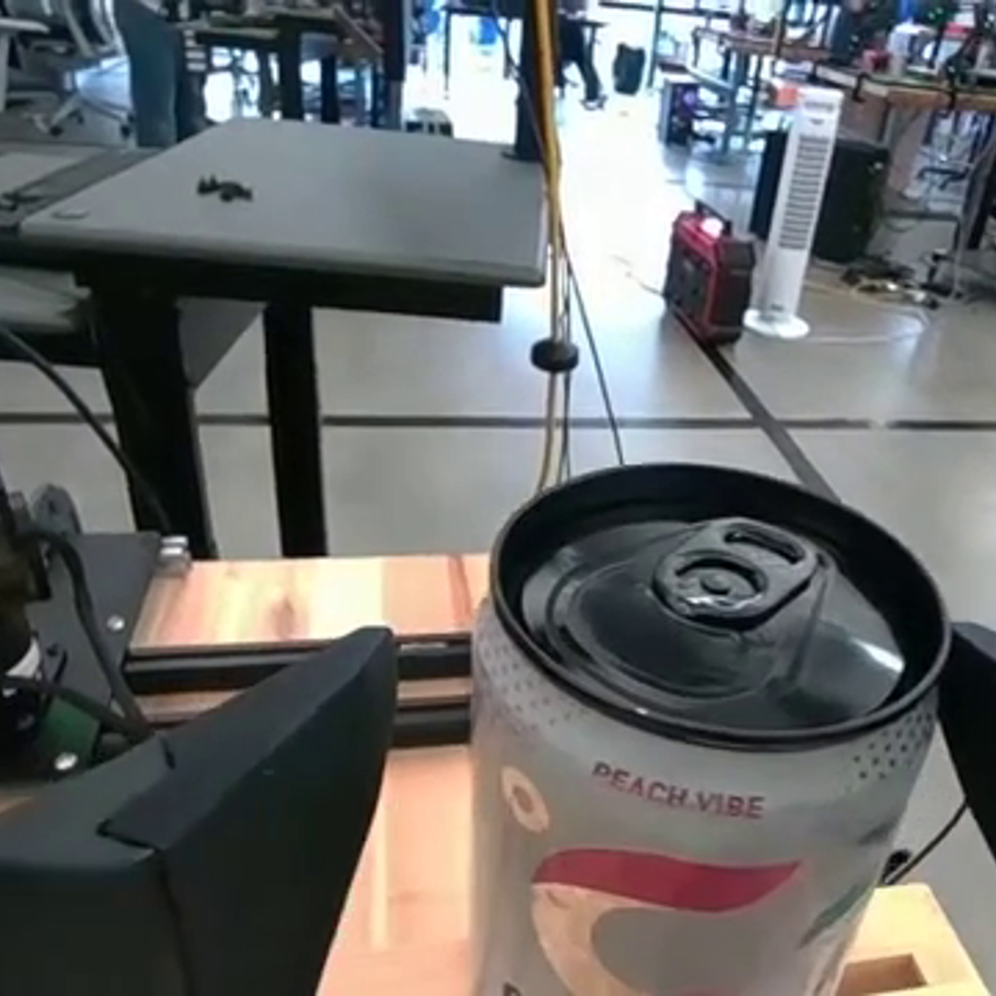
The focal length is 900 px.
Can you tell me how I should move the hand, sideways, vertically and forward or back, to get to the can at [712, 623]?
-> right 0.4 centimetres, up 0.7 centimetres and back 0.4 centimetres
